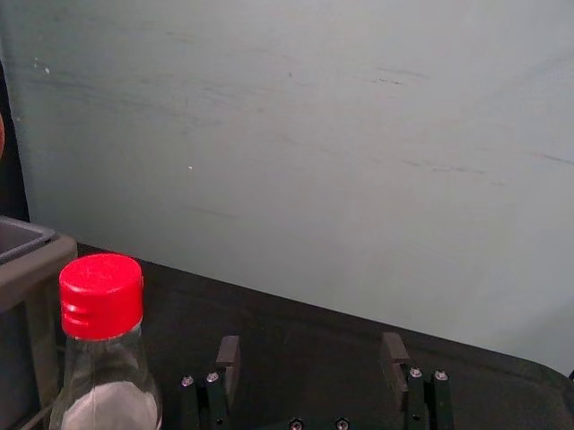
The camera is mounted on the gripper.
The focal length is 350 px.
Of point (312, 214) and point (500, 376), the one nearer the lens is point (500, 376).
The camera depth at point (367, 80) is 23.1 in.
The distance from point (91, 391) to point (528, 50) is 26.2 in.
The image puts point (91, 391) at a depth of 5.5 in.
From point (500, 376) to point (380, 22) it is 20.3 in.
